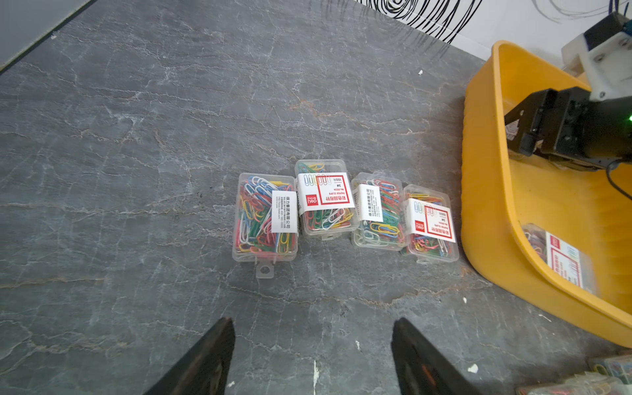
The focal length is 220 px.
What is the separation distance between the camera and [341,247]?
0.21 meters

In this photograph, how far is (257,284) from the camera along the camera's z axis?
0.594 feet

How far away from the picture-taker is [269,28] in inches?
12.52

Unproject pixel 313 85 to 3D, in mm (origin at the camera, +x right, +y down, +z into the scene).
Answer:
(-1, -142, 293)

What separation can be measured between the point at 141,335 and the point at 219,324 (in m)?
0.11

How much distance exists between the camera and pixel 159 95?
0.750ft

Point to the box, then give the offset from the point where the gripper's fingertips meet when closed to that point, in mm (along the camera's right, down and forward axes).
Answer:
(485, 204), offset (168, -46, 122)

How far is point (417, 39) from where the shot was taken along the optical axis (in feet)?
1.36

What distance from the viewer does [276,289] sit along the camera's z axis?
18.3cm

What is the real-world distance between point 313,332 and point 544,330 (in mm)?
251

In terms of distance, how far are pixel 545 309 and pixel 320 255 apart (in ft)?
0.76

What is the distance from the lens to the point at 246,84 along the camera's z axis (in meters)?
0.26

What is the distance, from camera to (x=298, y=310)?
18.1 cm

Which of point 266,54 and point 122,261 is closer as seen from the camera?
point 122,261

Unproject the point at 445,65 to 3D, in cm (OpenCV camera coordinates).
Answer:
(24.0, -22.9, 40.3)

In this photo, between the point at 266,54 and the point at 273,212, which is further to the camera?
the point at 266,54

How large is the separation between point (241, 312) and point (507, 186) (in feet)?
0.82

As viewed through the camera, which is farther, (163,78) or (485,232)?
(163,78)
